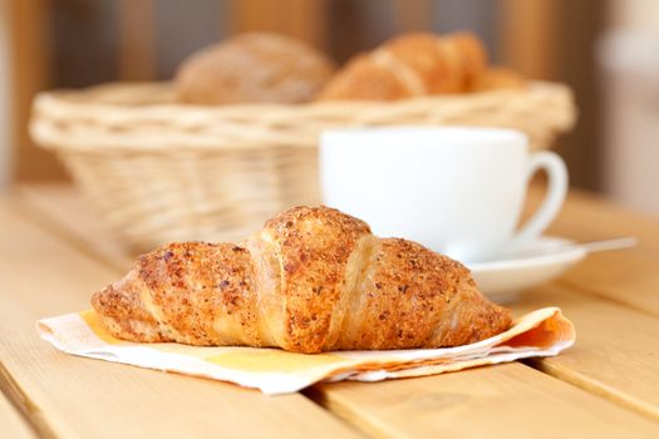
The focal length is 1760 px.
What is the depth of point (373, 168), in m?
0.788
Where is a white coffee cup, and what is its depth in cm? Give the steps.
Position in the image: (441, 185)
Opposite edges: (320, 169), (561, 202)
Apparent span = √((561 − 320)² + (202 − 169)²) = 243 px
Real span ≈ 11.0 cm
Depth = focal length × real span ÷ apparent span = 1760 × 11.0 ÷ 243 = 79.7 cm
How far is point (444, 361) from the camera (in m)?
0.672
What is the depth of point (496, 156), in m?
0.791
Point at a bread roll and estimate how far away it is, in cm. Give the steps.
Position in the image: (252, 72)
Opposite edges: (176, 78), (333, 65)
Apparent span = √((333 − 176)² + (78 − 65)²) = 158 px
Real span ≈ 9.1 cm
Depth = focal length × real span ÷ apparent span = 1760 × 9.1 ÷ 158 = 101.4 cm
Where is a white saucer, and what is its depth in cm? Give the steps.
Position in the image: (525, 267)
Opposite edges: (478, 285), (583, 248)
Apparent span = √((583 − 478)² + (285 − 248)²) = 111 px
Real span ≈ 4.9 cm
Depth = focal length × real span ÷ apparent span = 1760 × 4.9 ÷ 111 = 77.7 cm
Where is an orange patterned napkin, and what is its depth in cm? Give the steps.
Position in the image: (309, 368)
Opposite edges: (49, 341), (573, 341)
Apparent span = 573 − 49 = 524 px
Real span ≈ 20.0 cm
Depth = focal length × real span ÷ apparent span = 1760 × 20.0 ÷ 524 = 67.2 cm
